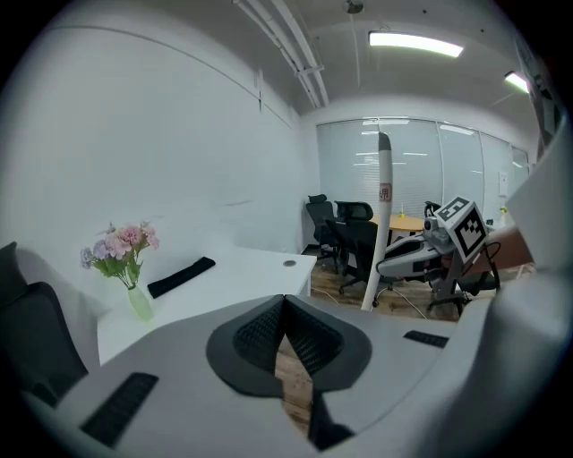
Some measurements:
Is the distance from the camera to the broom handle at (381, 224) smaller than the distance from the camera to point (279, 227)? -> yes
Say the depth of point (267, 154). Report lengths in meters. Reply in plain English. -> The distance between the lens and point (267, 154) is 1.270 m.
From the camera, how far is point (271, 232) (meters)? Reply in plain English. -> As far as I can tell, point (271, 232) is 1.431 m from the camera.
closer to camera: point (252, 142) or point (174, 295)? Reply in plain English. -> Between point (252, 142) and point (174, 295), the lens is nearest to point (174, 295).
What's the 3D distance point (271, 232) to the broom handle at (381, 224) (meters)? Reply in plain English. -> A straight line from point (271, 232) to the broom handle at (381, 224) would be 1.273 m long.
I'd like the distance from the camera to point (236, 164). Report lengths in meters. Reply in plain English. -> Point (236, 164) has a depth from the camera of 0.917 m.
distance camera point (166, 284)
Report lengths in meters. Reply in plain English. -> Point (166, 284) appears at a camera distance of 0.470 m.
